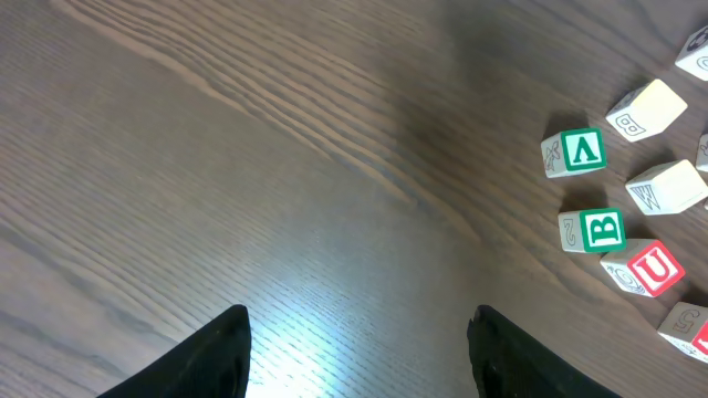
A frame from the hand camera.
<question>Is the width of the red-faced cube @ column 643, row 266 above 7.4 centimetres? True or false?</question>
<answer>false</answer>
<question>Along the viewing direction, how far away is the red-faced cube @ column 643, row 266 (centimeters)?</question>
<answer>25.0 centimetres</answer>
